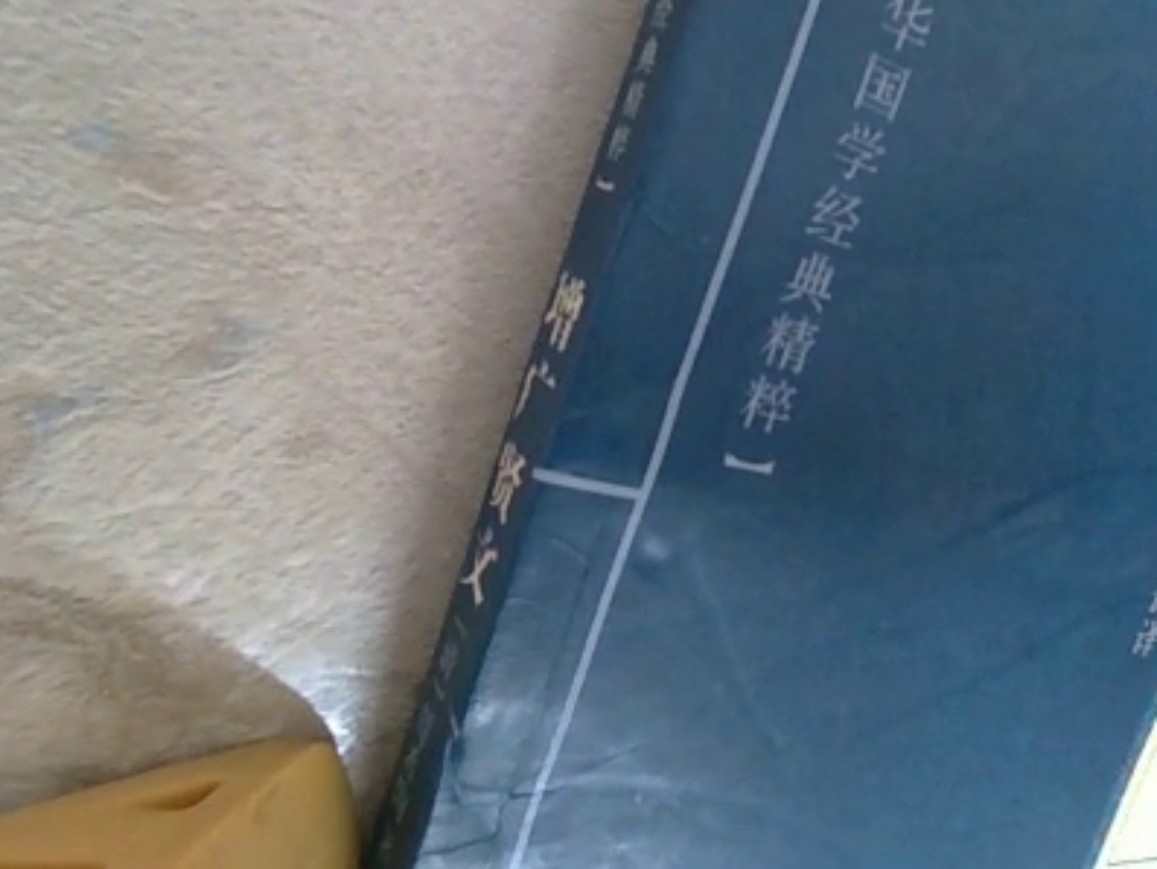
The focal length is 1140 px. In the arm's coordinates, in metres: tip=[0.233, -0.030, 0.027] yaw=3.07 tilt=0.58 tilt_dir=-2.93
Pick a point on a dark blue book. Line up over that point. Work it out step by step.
Dark blue book: pixel (936, 540)
Going straight down, the gripper lands at: (732, 742)
Error right in the image ~ 0.021 m
Error up in the image ~ 0.014 m
Image right, in the arm's axes = (cos(yaw), sin(yaw)) = (cos(3.07), sin(3.07)) = (-0.997, 0.072)
Image up, in the arm's axes = (-sin(yaw), cos(yaw)) = (-0.072, -0.997)
Move = error right * image right + error up * image up = 0.021 * (-0.997, 0.072) + 0.014 * (-0.072, -0.997) = (-0.022, -0.012) m
Target = tip + move = (0.233, -0.030) + (-0.022, -0.012) = (0.211, -0.042) m
Distance to move = sqrt((-0.022)**2 + (-0.012)**2) = 0.025 m
Already lined up (within 0.02 m)? 0.025 >= 0.02, so no
